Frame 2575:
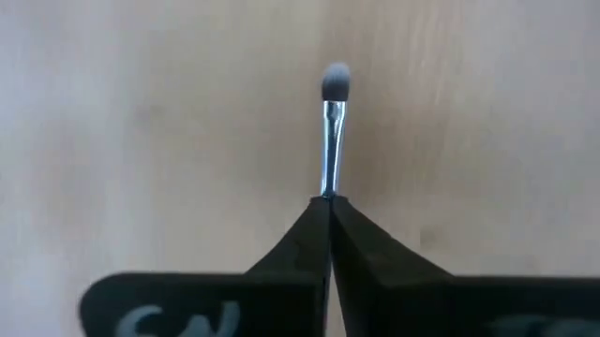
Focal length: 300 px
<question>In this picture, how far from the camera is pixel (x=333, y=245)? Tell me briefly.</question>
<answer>The range from the camera to pixel (x=333, y=245) is 94mm.</answer>
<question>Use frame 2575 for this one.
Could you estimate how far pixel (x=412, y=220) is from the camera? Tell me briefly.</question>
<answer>Pixel (x=412, y=220) appears at a camera distance of 126mm.</answer>
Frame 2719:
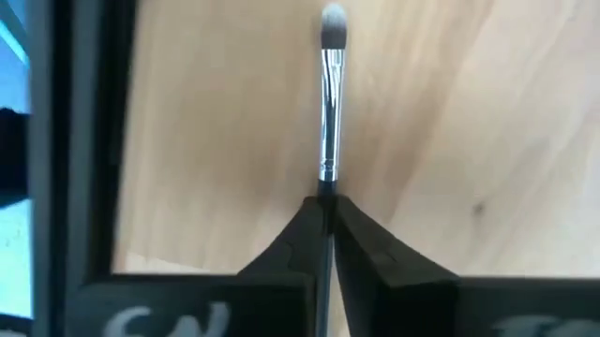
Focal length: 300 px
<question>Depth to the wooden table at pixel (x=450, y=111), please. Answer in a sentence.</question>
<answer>Measured from the camera, the wooden table at pixel (x=450, y=111) is 91mm away.</answer>
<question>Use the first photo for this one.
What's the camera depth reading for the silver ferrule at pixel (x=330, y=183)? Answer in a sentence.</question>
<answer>Seen from the camera, the silver ferrule at pixel (x=330, y=183) lies at a depth of 123mm.</answer>
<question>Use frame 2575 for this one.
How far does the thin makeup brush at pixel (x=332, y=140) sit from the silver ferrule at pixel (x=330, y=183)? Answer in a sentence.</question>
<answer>A string stretched from the silver ferrule at pixel (x=330, y=183) to the thin makeup brush at pixel (x=332, y=140) would measure 17mm.</answer>
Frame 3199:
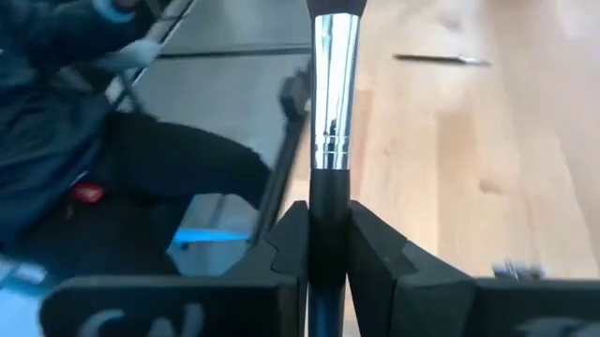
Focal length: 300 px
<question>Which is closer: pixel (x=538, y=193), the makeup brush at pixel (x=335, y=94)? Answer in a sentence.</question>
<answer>Comparing how far pixel (x=538, y=193) and the makeup brush at pixel (x=335, y=94) are from the camera, the nearer is the makeup brush at pixel (x=335, y=94).</answer>
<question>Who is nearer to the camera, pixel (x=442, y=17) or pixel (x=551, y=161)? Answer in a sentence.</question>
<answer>In the depth comparison of pixel (x=442, y=17) and pixel (x=551, y=161), the closer one is pixel (x=551, y=161).</answer>
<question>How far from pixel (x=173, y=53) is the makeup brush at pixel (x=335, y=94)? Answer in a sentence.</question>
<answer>The segment joining the makeup brush at pixel (x=335, y=94) and pixel (x=173, y=53) has a length of 2791mm.</answer>
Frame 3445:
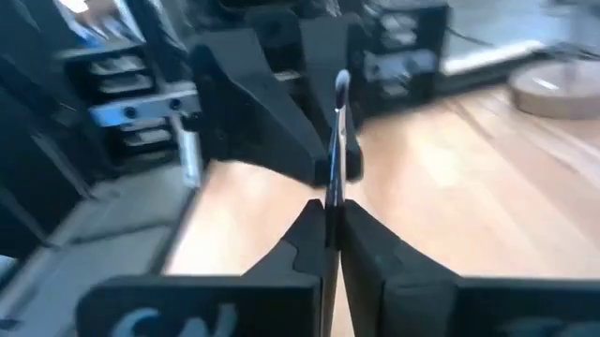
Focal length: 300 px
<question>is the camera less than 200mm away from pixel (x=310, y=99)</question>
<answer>yes</answer>
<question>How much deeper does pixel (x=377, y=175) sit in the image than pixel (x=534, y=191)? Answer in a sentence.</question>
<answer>From the viewpoint, pixel (x=377, y=175) is farther than pixel (x=534, y=191) by approximately 113mm.</answer>
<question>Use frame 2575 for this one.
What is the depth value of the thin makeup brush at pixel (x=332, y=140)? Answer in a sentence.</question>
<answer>The z-distance from the camera to the thin makeup brush at pixel (x=332, y=140) is 119mm.</answer>
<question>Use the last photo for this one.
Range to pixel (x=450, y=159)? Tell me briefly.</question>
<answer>Along the camera's viewing axis, pixel (x=450, y=159) is 439mm out.</answer>
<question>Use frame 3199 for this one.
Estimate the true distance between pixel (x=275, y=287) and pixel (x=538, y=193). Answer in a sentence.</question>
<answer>In the real scene, pixel (x=275, y=287) and pixel (x=538, y=193) are separated by 404mm, point to point.</answer>
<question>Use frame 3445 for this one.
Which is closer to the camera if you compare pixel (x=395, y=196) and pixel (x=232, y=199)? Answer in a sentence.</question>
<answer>Weighing pixel (x=395, y=196) against pixel (x=232, y=199) for camera distance, the nearer is pixel (x=395, y=196).</answer>
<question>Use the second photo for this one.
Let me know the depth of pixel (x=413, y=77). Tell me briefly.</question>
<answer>Pixel (x=413, y=77) has a depth from the camera of 88mm.</answer>
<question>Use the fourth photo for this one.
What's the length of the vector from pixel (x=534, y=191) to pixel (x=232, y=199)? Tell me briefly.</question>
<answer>A string stretched from pixel (x=534, y=191) to pixel (x=232, y=199) would measure 423mm.</answer>
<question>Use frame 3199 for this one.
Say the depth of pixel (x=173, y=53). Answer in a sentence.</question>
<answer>From where the picture was taken, pixel (x=173, y=53) is about 2506mm away.</answer>
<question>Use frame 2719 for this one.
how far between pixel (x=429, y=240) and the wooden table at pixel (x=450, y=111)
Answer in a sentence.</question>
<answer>The direct distance between pixel (x=429, y=240) and the wooden table at pixel (x=450, y=111) works out to 46mm.</answer>
